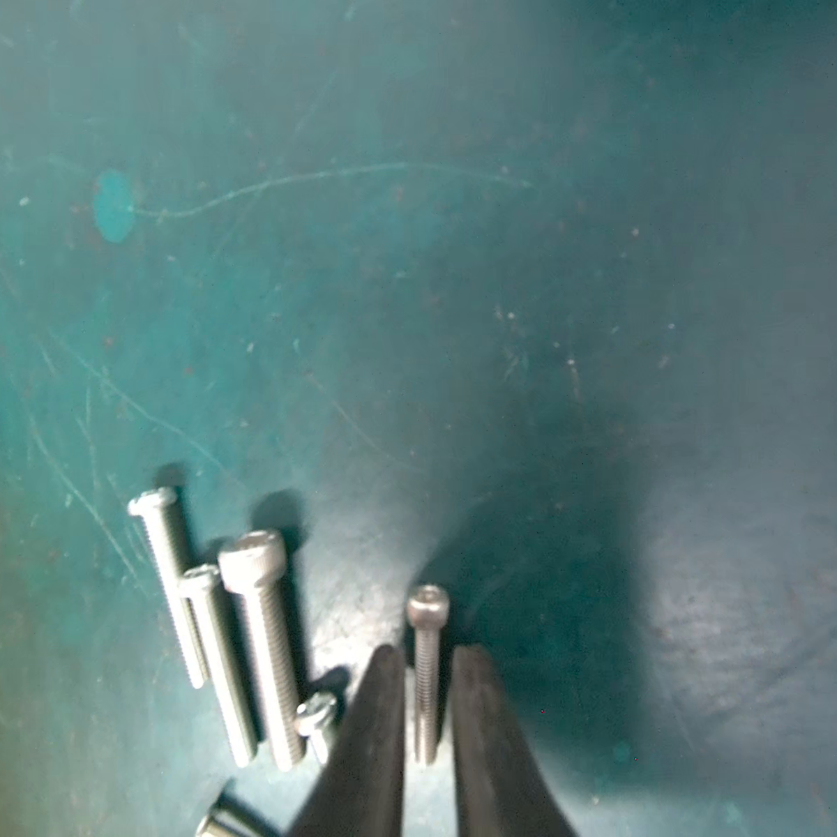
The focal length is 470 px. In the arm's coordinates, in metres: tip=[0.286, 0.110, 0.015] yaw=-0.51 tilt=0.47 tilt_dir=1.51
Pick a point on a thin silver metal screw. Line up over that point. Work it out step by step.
Thin silver metal screw: at (201, 582)
Going straight down, the gripper lands at: (411, 677)
Offset right in the image ~ -0.048 m
Offset up in the image ~ 0.014 m
Image right, in the arm's axes = (cos(yaw), sin(yaw)) = (cos(-0.51), sin(-0.51)) = (0.873, -0.488)
Image up, in the arm's axes = (-sin(yaw), cos(yaw)) = (0.488, 0.873)
Move = offset right * image right + offset up * image up = -0.048 * (0.873, -0.488) + 0.014 * (0.488, 0.873) = (-0.035, 0.036) m
Target = tip + move = (0.286, 0.110) + (-0.035, 0.036) = (0.251, 0.146) m
Distance to move = sqrt((-0.035)**2 + 0.036**2) = 0.050 m
Lined up to begin with (within 0.02 m)? 0.050 >= 0.02, so no
